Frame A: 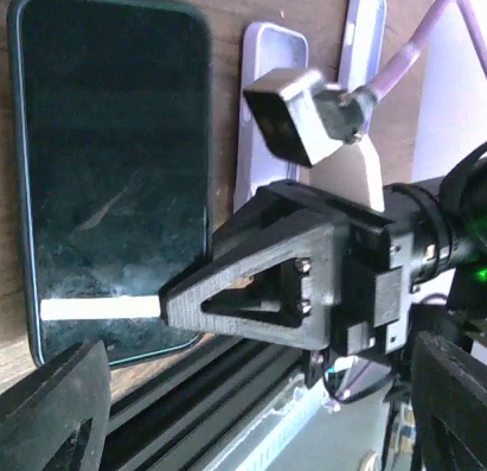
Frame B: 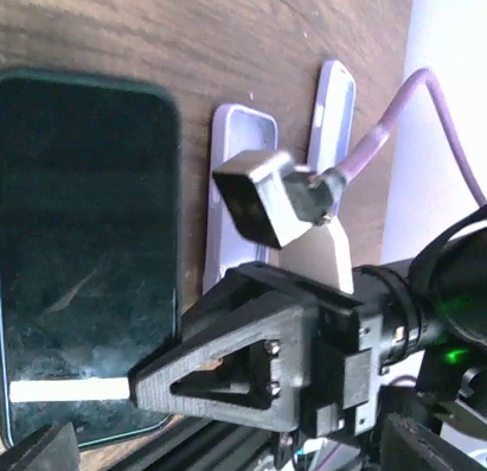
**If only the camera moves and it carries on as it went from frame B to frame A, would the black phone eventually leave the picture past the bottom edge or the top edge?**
The top edge.

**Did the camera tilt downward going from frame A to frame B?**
No.

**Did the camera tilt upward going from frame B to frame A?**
No.

